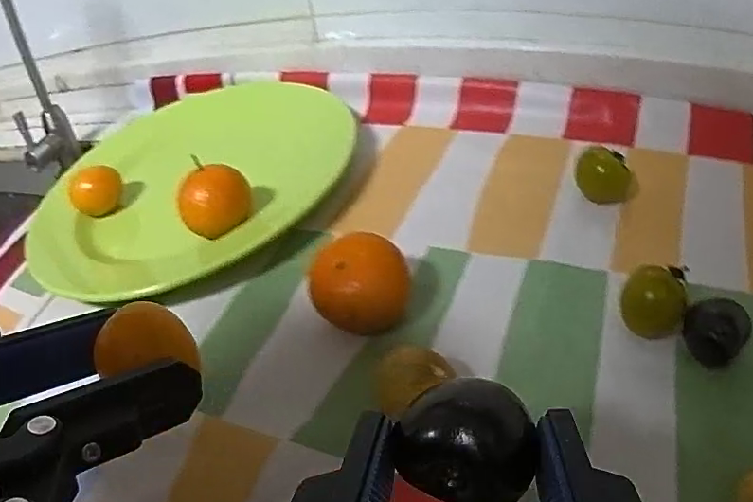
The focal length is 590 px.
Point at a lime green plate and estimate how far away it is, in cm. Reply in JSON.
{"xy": [290, 137], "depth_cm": 34.4}
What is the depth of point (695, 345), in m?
0.205
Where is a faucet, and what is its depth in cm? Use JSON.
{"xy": [58, 146], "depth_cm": 38.8}
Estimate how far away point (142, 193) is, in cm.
32.8
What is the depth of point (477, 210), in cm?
29.2
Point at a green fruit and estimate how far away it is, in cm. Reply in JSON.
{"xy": [653, 299], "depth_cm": 21.2}
